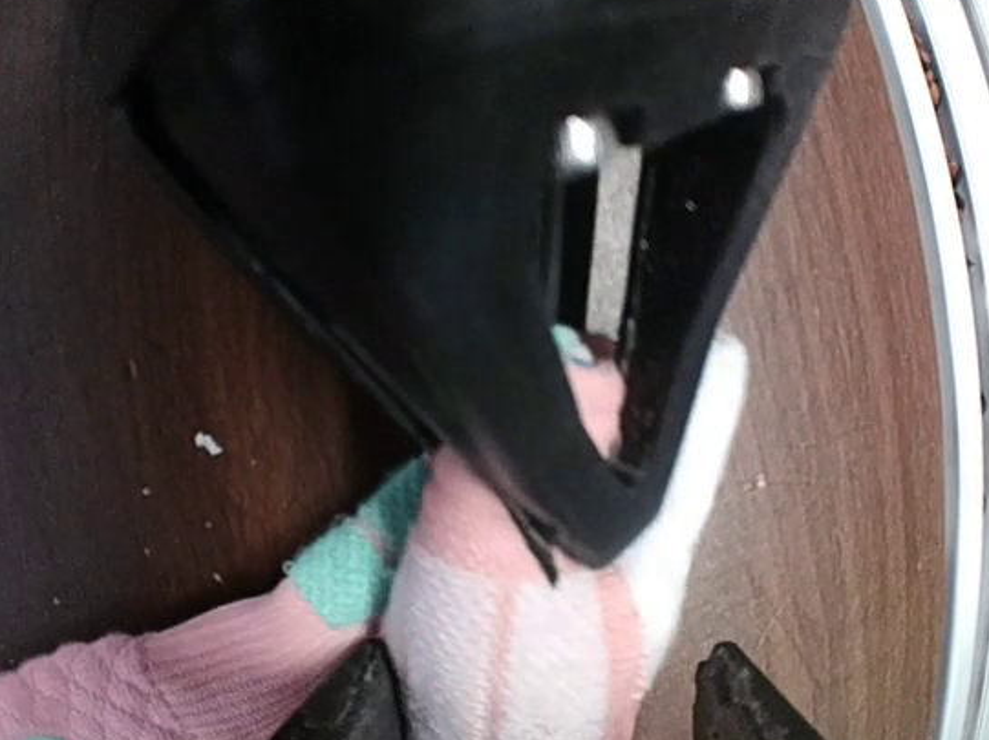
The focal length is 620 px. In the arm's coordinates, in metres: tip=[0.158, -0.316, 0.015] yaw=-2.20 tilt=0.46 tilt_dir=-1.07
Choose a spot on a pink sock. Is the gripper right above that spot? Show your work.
Pink sock: pixel (527, 671)
Spot straight below the gripper: (547, 675)
Offset right in the image ≈ -0.007 m
Offset up in the image ≈ 0.012 m
Image right, in the arm's axes = (cos(yaw), sin(yaw)) = (cos(-2.20), sin(-2.20)) = (-0.589, -0.808)
Image up, in the arm's axes = (-sin(yaw), cos(yaw)) = (0.808, -0.589)
Move = offset right × image right + offset up × image up = -0.007 × (-0.589, -0.808) + 0.012 × (0.808, -0.589) = (0.014, -0.001) m
Target = tip + move = (0.158, -0.316) + (0.014, -0.001) = (0.172, -0.317) m
Distance to move = √(0.014² + (-0.001)²) = 0.014 m
Lined up (within 0.02 m)? 0.014 < 0.02, so yes
